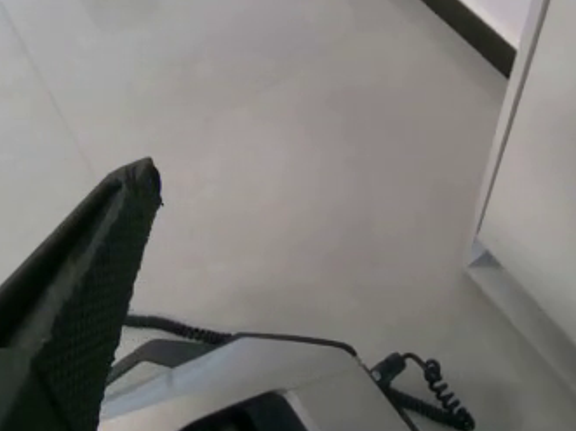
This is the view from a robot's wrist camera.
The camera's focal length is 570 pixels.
Question: Which is more close to camera, the spot at pixel column 159, row 265 or the spot at pixel column 421, row 374?
Answer: spot at pixel column 421, row 374

Question: Find the real distance, not the image one, between the spot at pixel column 159, row 265 and the spot at pixel column 427, row 381. (Unit: m) Number only.
Answer: 0.314

Question: please estimate depth for the spot at pixel column 390, row 362
(Unit: m) Number only.
Answer: 0.540

Question: Camera-to-spot at pixel column 427, row 381 range (m)? Number only.
Answer: 0.532

Question: Distance of the spot at pixel column 390, row 362 relative to the spot at pixel column 421, row 374 (m)? Number only.
Answer: 0.033

